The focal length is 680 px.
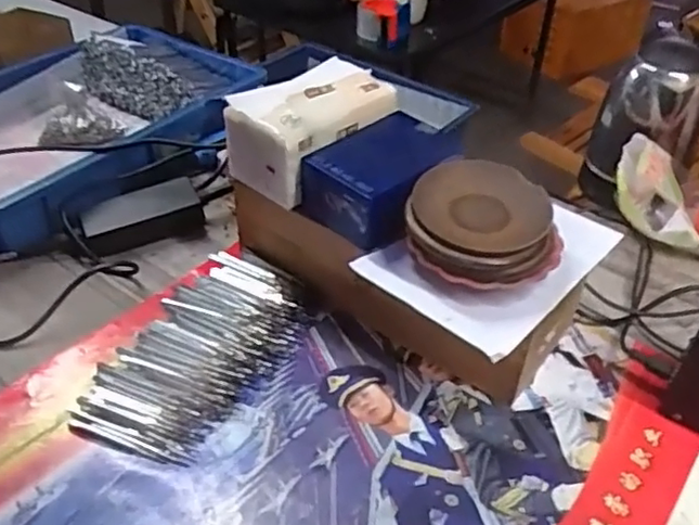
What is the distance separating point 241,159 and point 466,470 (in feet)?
1.172

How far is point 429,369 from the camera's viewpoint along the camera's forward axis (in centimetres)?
63.2

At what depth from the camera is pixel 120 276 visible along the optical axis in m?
0.701

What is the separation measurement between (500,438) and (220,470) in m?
0.236

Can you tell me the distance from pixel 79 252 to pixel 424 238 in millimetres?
384

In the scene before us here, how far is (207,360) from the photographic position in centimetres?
60.5

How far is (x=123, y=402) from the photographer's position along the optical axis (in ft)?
1.871

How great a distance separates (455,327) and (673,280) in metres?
0.335

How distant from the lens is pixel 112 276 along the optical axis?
0.699 metres

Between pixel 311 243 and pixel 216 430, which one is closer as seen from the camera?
pixel 216 430

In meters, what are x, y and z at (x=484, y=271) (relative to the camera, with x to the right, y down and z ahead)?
(0.109, 0.007, 0.545)

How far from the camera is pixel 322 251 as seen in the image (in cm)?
65.6

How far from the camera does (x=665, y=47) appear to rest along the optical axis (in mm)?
857

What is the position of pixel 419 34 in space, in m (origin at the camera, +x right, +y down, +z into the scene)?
(0.165, -0.534, 1.581)

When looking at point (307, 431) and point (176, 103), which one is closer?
point (307, 431)

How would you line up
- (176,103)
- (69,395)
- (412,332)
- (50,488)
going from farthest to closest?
(176,103) → (412,332) → (69,395) → (50,488)

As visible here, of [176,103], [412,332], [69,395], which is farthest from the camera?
[176,103]

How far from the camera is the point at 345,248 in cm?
63.4

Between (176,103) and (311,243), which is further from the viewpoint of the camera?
(176,103)

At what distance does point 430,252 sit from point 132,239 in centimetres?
34.7

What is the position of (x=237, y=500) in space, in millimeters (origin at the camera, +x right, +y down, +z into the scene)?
(-87, 185, 527)

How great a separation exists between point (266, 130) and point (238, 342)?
0.635 feet

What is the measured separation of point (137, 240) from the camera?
73.3cm
